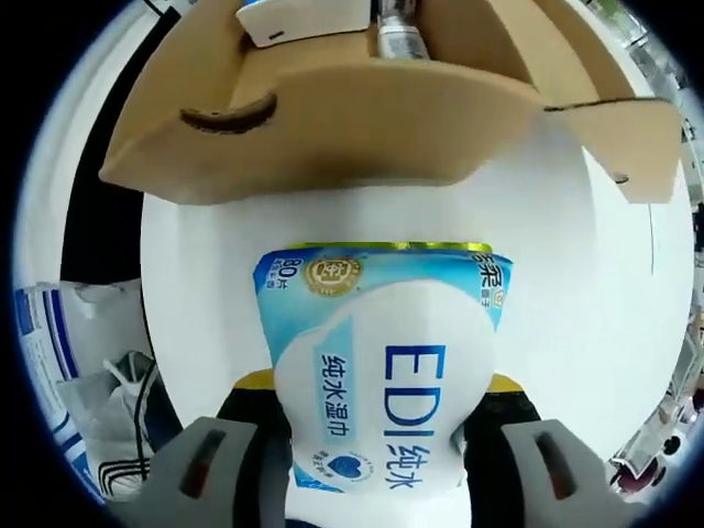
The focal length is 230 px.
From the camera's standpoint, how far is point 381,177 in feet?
0.320

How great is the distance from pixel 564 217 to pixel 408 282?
0.490ft

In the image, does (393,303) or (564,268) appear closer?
(393,303)

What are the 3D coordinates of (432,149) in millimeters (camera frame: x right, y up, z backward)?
(21, 40, -67)

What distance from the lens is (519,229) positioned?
0.404 ft

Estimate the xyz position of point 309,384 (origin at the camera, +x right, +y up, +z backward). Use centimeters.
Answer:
(-1.9, -3.7, -6.6)

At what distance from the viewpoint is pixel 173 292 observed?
129mm

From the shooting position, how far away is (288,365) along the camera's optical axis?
0.067 metres

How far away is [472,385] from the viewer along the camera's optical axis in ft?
0.202

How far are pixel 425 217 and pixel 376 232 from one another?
28 millimetres

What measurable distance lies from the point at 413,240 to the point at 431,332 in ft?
0.235

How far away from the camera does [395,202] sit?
0.405 ft

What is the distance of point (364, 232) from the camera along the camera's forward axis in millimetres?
125

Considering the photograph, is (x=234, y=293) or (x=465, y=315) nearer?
(x=465, y=315)

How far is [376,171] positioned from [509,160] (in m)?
0.099

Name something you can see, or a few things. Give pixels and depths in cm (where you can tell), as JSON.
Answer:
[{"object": "white table", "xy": [572, 275]}, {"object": "floor", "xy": [94, 407]}, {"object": "light-blue EDI wet wipes pack", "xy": [385, 363], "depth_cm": 6.3}, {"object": "box", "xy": [622, 143]}]

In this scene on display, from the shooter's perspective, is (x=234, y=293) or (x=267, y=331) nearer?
(x=267, y=331)

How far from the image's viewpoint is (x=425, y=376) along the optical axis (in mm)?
62
